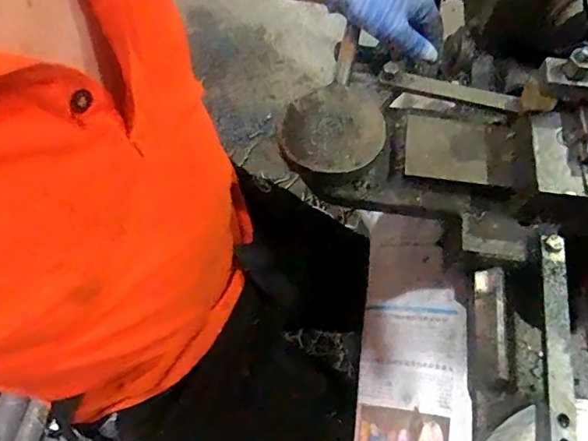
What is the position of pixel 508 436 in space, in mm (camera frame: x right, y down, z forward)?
(165, 166, 362)

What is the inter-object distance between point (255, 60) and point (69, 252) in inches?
58.46

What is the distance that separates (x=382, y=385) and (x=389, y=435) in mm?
50

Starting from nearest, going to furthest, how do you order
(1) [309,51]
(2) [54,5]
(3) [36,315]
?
(2) [54,5], (3) [36,315], (1) [309,51]

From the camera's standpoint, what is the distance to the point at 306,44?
1654mm

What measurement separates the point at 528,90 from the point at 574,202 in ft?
0.350

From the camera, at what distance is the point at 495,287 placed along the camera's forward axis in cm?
42.7

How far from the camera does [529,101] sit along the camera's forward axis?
1.391 ft

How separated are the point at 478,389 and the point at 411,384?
0.093 metres

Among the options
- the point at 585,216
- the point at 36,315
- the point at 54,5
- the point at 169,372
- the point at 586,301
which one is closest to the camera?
the point at 54,5

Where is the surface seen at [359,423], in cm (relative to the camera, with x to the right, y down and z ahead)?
(6.9, 21.4, 50.5)

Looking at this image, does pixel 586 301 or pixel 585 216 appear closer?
pixel 585 216

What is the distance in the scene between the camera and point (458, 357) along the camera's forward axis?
0.488m

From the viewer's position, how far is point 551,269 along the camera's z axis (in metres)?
0.406

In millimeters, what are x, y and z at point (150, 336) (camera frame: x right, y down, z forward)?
(-115, 94, 393)

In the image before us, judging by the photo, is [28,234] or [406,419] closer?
[28,234]

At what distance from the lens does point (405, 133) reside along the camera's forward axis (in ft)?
1.548

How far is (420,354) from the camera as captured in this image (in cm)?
50.2

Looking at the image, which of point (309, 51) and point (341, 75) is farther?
point (309, 51)

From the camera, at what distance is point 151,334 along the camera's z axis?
1.284 ft

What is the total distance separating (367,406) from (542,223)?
10.12 inches

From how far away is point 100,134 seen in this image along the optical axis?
9.84 inches
